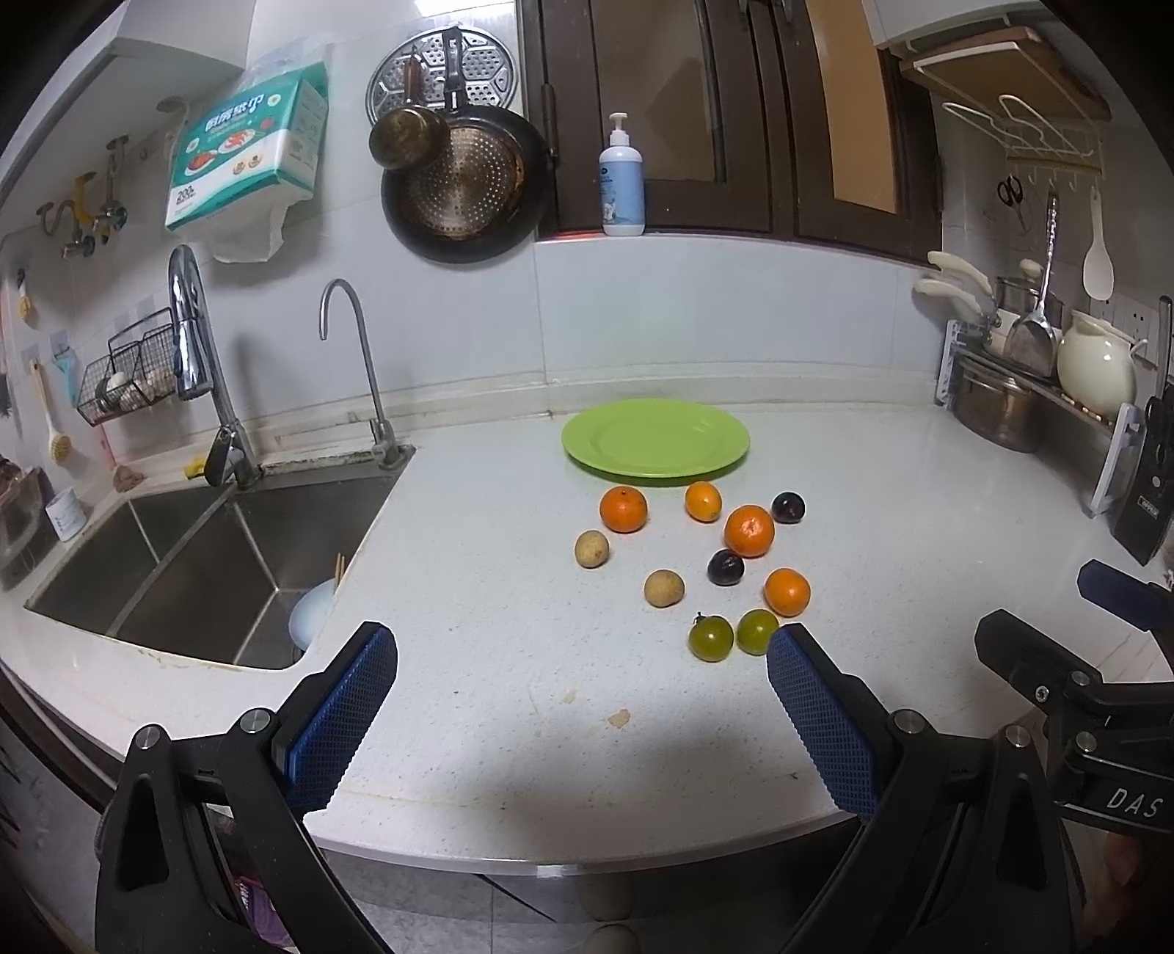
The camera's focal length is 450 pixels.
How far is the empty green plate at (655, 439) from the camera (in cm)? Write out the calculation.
Actual size ≈ 21.5 cm
Edges: (560, 439), (750, 443)
Size in the image = √((750 − 560)² + (443 − 439)²) = 190 px
Depth = focal length × actual size ÷ size in the image = 450 × 21.5 ÷ 190 = 50.9 cm
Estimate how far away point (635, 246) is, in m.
0.530
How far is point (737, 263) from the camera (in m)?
0.543
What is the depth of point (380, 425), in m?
0.544
